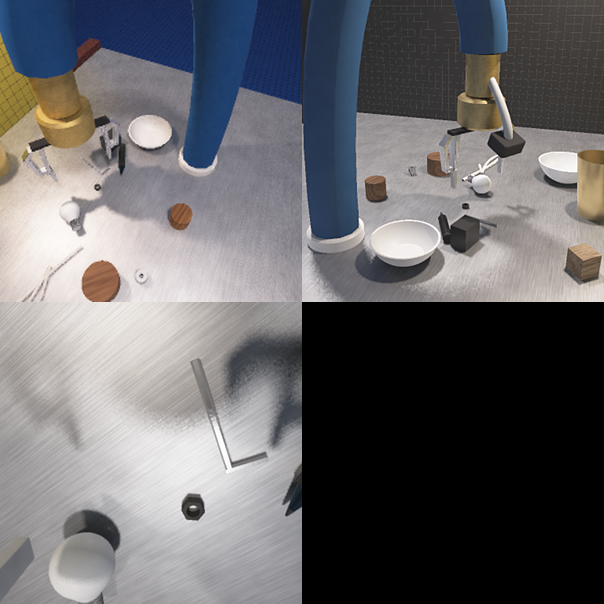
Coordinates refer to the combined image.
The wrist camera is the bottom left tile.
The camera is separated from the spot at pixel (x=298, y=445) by 14.0 cm.
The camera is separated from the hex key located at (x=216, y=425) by 13.8 cm.
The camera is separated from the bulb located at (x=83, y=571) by 14.7 cm.
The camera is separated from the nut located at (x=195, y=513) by 16.1 cm.
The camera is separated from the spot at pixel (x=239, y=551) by 17.1 cm.
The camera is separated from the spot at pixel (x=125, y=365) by 13.9 cm.
